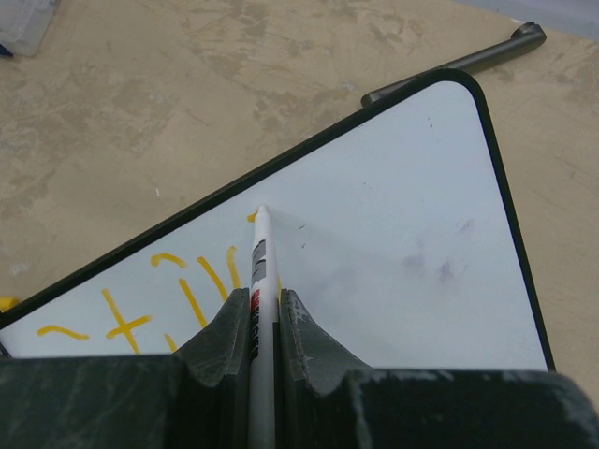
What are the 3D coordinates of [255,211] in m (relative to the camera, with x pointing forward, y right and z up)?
(0.195, -0.022, 0.006)

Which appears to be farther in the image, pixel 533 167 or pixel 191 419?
pixel 533 167

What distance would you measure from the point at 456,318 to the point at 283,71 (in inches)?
12.49

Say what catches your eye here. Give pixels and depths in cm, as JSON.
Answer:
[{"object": "white marker pen", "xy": [261, 263], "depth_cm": 14.9}]

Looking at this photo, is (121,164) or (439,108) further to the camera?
(121,164)

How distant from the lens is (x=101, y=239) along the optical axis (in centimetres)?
39.9

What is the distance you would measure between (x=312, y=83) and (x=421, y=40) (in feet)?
0.42

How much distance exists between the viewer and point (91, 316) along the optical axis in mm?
191

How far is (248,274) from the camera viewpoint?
0.20 m

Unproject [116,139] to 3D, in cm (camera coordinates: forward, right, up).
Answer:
(42.7, -19.8, 9.2)

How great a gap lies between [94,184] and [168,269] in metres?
0.28

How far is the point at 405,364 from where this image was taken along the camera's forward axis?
24.3 cm

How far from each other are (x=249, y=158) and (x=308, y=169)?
0.23 metres

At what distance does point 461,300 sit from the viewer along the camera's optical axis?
240mm

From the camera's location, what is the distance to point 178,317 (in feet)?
0.66

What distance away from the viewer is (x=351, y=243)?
21.3 cm

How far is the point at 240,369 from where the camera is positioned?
7.3 cm

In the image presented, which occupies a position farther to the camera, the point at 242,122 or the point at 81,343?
the point at 242,122
